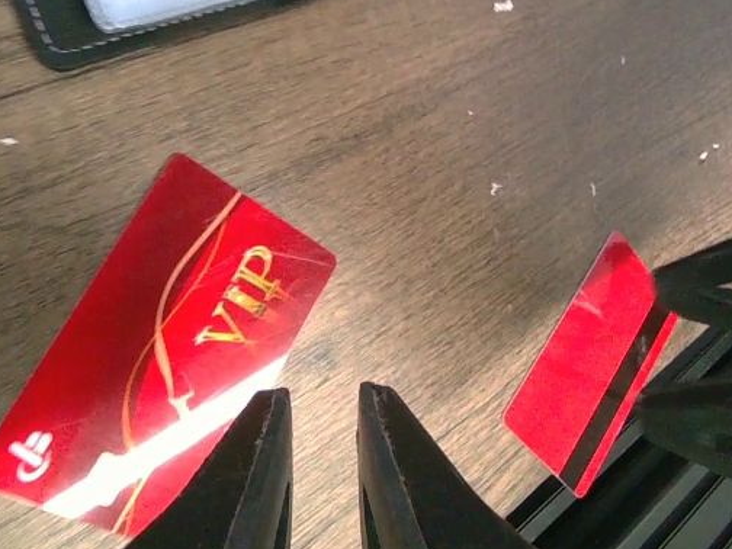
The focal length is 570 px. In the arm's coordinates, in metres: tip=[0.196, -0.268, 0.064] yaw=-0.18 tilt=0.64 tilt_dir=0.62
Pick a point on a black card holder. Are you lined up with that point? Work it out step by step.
Black card holder: at (66, 41)
Spot straight below the gripper: (224, 352)
Error right in the picture ~ -0.037 m
Error up in the picture ~ 0.075 m
Picture right, in the arm's axes = (cos(yaw), sin(yaw)) = (cos(-0.18), sin(-0.18)) = (0.984, -0.179)
Picture up, in the arm's axes = (-sin(yaw), cos(yaw)) = (0.179, 0.984)
Move = error right * picture right + error up * picture up = -0.037 * (0.984, -0.179) + 0.075 * (0.179, 0.984) = (-0.023, 0.080) m
Target = tip + move = (0.196, -0.268) + (-0.023, 0.080) = (0.173, -0.188) m
Length of the move = sqrt((-0.023)**2 + 0.080**2) = 0.083 m
Lined up (within 0.02 m)? 0.083 >= 0.02, so no
